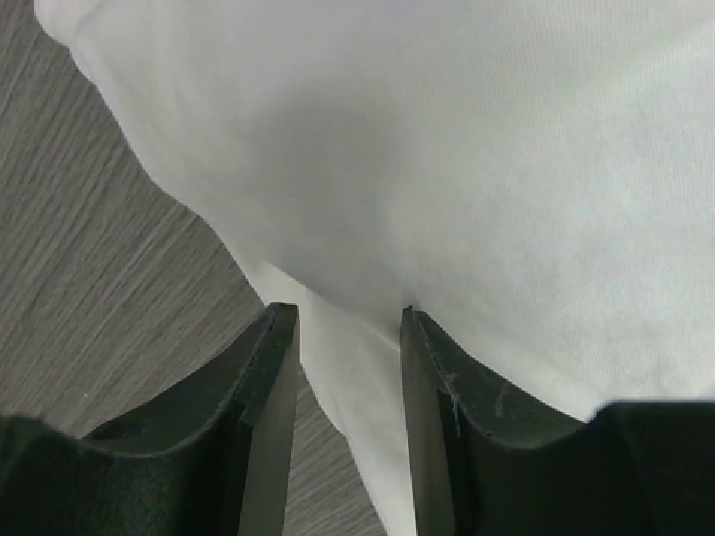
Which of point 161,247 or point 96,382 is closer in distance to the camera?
point 161,247

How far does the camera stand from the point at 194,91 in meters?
0.133

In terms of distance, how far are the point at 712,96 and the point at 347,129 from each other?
7.1 cm

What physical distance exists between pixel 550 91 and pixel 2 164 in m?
0.185

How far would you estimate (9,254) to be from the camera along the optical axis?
21.9 cm

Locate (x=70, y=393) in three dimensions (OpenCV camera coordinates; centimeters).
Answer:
(-11.7, 5.1, 24.1)

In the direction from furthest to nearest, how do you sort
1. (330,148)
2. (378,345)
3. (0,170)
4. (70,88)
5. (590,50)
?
(0,170)
(70,88)
(378,345)
(330,148)
(590,50)

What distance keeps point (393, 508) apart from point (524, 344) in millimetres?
70

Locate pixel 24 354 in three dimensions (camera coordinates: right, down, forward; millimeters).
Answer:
(-136, 35, 239)

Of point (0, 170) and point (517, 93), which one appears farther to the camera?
point (0, 170)

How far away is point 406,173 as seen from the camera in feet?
0.423

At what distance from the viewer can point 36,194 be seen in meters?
0.203

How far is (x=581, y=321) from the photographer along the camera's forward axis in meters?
0.126

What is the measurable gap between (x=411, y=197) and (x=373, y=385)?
0.056m

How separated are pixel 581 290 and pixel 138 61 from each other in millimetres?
112

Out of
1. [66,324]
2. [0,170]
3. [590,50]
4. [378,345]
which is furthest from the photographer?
[66,324]

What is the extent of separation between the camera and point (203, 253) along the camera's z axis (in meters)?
0.193

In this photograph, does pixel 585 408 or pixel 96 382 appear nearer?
pixel 585 408

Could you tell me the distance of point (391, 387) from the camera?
158mm

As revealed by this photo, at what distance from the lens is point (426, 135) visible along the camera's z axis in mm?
124

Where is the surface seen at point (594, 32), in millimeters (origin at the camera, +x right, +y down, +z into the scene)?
(43, -43, 104)

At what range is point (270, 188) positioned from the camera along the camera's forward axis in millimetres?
140

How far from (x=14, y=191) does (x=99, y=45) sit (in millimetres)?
97
